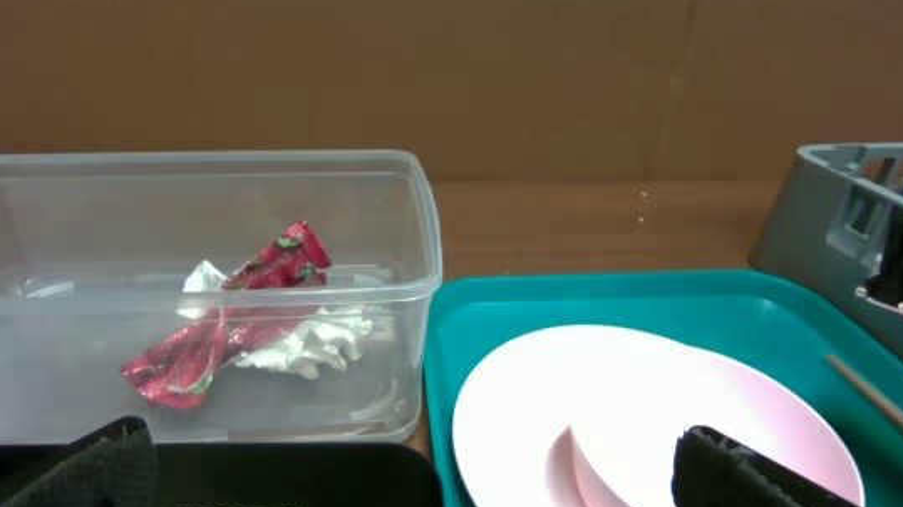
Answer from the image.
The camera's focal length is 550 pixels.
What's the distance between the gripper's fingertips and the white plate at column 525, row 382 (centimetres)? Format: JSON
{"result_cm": 23.4}
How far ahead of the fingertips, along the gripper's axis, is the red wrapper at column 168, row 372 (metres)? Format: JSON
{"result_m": 0.144}
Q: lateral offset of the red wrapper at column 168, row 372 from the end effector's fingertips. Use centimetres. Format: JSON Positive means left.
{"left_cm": 12.3}
